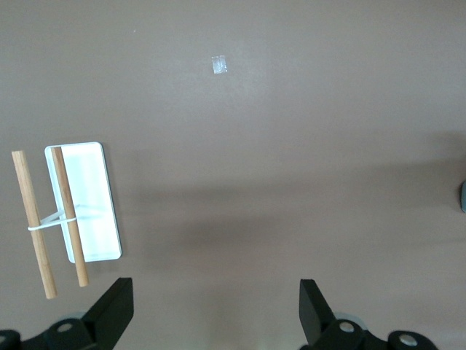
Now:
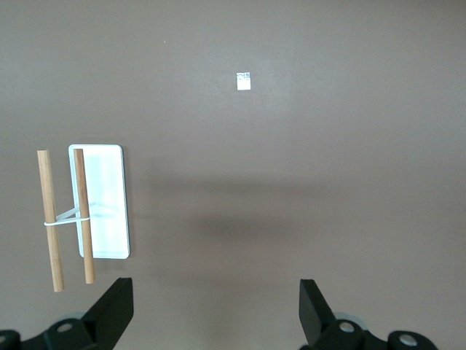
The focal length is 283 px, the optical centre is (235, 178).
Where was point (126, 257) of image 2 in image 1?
[118, 257]
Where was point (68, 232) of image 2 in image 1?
[54, 235]
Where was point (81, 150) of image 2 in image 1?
[59, 148]
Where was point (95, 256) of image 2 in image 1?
[86, 258]
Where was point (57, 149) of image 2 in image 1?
[33, 150]
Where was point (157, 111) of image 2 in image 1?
[134, 103]
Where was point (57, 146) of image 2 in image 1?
[32, 148]
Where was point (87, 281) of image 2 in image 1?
[81, 284]
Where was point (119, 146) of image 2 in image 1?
[98, 143]
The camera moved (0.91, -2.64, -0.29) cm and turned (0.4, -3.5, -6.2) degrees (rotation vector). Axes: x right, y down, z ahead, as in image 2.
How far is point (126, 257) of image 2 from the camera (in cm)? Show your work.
Match in image 1: (118, 257)
Lens distortion: small
Without the rotation = (118, 257) rotated by (-0.4, 3.5, 6.2) degrees = (130, 245)
Parallax in y = 245 - 257 = -12 px
Pixels from centre = 245 - 178 = 67 px
Depth = (focal length × move down - pixels from centre × move ahead) / parallax = (283 × (-2.64) - 67 × (-0.29)) / (-12) = (-747.12 - (-19.43)) / (-12) = -727.69 / (-12) = 60.6 cm
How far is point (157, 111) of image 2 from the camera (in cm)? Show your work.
Match in image 1: (134, 103)
Lens distortion: small
Without the rotation = (134, 103) rotated by (-0.4, 3.5, 6.2) degrees = (162, 97)
Parallax in y = 97 - 111 = -14 px
Pixels from centre = 97 - 178 = -81 px
Depth = (focal length × move down - pixels from centre × move ahead) / parallax = (283 × (-2.64) - (-81) × (-0.29)) / (-14) = (-747.12 - 23.49) / (-14) = -770.61 / (-14) = 55.0 cm
